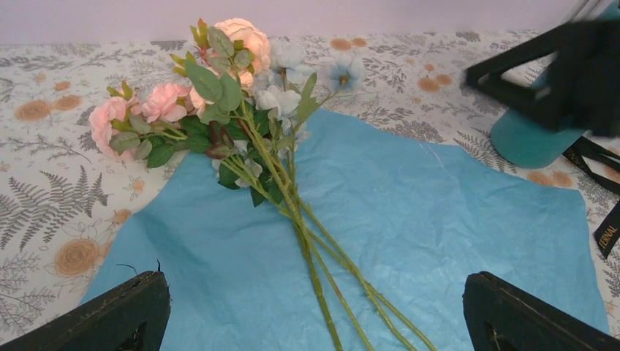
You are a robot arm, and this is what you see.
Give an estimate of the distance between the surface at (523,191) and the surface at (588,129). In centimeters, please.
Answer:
30.2 cm
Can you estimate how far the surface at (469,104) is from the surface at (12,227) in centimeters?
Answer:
65.8 cm
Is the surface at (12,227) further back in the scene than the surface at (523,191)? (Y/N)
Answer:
N
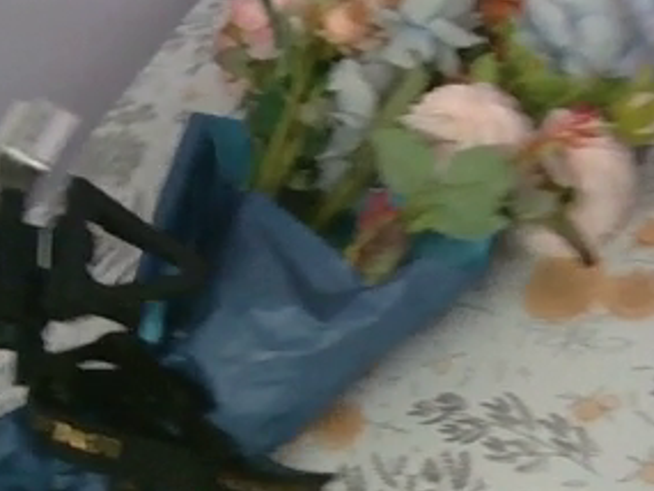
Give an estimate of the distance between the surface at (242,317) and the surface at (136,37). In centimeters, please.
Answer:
45.6 cm
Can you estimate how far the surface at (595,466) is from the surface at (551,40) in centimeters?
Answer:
22.0 cm
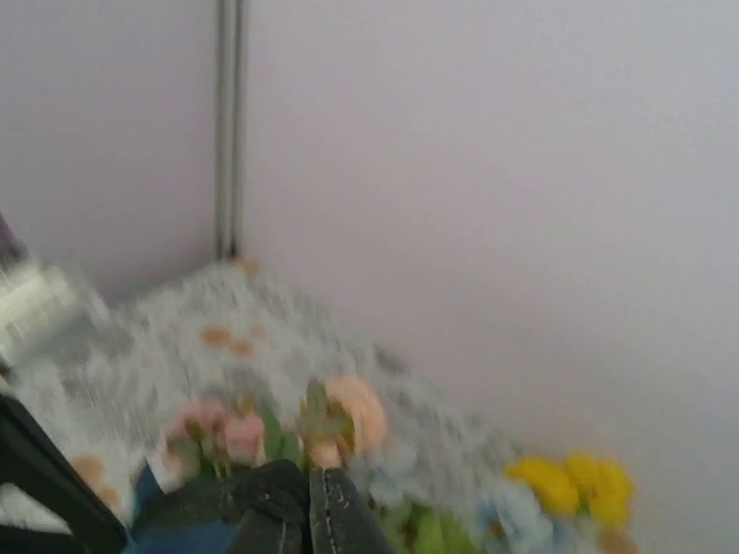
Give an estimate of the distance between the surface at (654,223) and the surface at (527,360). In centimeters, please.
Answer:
19.3 cm
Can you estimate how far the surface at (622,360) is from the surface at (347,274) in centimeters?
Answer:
33.7 cm
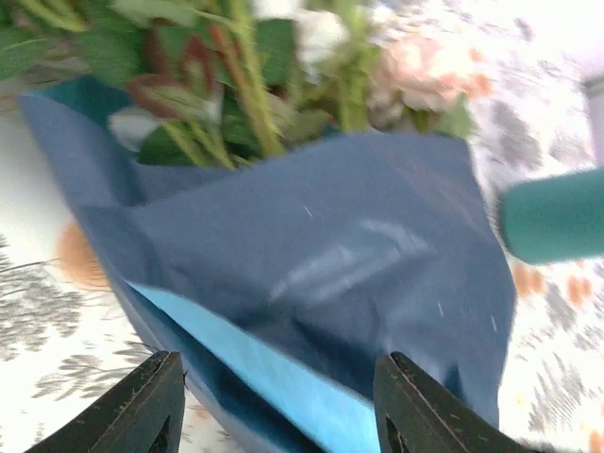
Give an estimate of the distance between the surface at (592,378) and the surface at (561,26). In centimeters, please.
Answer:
51.2 cm
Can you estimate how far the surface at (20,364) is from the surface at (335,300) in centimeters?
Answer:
15.3 cm
